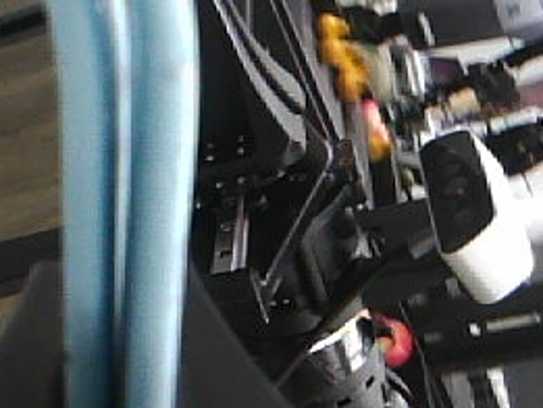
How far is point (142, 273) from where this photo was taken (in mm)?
89

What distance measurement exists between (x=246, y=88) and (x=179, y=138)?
0.902ft

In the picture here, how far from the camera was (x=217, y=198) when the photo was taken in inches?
14.44

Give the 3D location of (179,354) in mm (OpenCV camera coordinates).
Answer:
(-8, 13, 94)

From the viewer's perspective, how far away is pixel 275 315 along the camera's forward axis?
36.6cm

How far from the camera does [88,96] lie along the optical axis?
8.2cm

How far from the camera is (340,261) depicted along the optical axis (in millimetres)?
412

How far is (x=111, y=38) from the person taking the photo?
0.082m

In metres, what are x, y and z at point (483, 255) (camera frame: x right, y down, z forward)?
(0.085, 0.020, 0.446)

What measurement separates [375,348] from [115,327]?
357mm

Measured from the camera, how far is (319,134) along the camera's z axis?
396mm

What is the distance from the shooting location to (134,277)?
8.9cm

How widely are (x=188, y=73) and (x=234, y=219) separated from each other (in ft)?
0.913

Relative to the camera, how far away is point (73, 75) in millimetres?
83

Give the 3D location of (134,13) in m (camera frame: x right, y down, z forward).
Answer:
(-0.011, -0.015, 0.082)
